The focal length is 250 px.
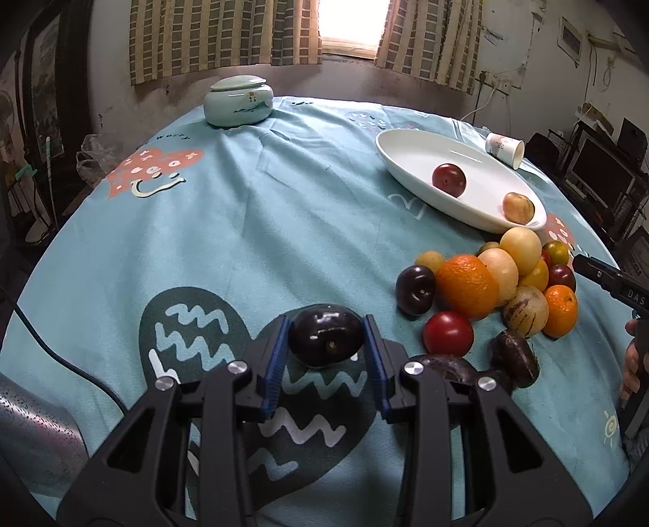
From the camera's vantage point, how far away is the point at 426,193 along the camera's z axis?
219 millimetres

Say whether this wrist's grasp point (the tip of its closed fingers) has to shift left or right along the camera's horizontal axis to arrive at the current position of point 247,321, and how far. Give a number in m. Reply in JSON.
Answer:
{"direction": "left", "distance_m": 0.046}

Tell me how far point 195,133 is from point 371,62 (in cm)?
88.0

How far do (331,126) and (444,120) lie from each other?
36.7 cm

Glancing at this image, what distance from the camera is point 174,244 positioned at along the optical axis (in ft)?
0.572

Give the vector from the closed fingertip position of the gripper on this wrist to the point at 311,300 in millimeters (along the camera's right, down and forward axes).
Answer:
(-8, -7, 27)

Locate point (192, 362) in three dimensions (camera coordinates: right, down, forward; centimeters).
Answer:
(-7.1, 5.7, 11.2)

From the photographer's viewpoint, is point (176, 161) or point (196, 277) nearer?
point (196, 277)

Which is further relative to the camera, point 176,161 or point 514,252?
point 176,161

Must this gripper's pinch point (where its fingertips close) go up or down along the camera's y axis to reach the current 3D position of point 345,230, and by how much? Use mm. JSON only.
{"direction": "up", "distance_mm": 57}

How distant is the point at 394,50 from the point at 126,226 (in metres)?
1.043

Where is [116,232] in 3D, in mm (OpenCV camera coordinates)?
(-197, -24, 175)

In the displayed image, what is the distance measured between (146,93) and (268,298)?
1304mm

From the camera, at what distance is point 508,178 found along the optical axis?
310 millimetres

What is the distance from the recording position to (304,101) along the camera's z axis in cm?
48.3

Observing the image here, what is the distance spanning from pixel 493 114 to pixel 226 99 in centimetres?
128.3

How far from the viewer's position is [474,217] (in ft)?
0.650

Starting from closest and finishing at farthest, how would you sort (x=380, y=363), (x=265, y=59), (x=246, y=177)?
(x=380, y=363) < (x=246, y=177) < (x=265, y=59)

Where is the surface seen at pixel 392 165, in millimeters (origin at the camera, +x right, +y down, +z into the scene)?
(70, -94, 239)

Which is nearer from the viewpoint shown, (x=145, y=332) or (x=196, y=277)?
(x=145, y=332)

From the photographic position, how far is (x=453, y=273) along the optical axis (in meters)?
0.136

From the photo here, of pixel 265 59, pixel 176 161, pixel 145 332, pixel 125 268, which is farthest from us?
pixel 265 59

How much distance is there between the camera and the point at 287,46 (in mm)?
675

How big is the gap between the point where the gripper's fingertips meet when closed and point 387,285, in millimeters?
63

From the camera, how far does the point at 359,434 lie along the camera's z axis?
0.101m

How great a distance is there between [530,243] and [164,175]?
1.258 ft

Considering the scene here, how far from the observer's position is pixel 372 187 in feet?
0.857
